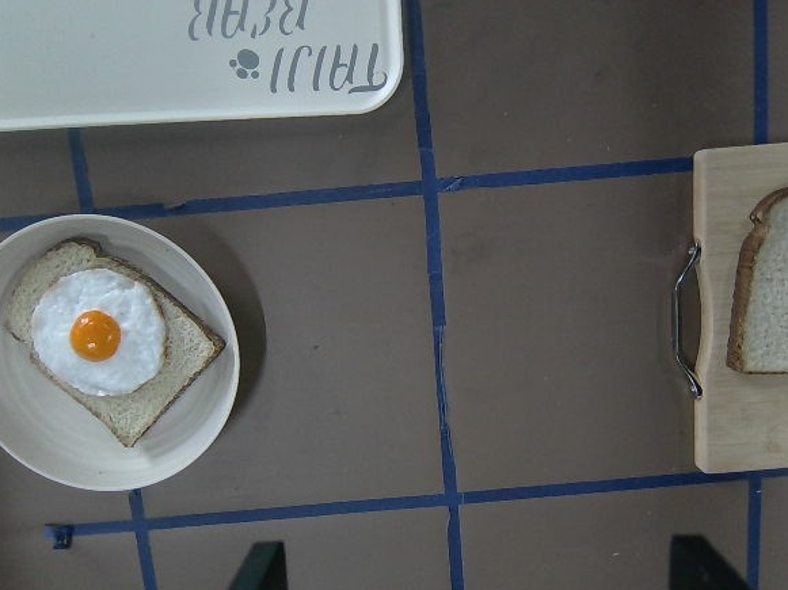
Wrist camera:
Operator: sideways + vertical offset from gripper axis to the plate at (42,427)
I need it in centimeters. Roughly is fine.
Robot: Shift 30 centimeters to the left and 5 centimeters down.
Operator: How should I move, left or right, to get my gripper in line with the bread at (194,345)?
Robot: Left.
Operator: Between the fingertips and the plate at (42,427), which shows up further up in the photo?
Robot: In the photo, the plate at (42,427) appears further up.
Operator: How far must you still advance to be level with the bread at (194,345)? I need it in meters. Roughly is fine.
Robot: Roughly 0.29 meters ahead of the tips.
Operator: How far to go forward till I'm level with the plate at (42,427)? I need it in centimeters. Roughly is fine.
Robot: I'd say 30 centimeters.
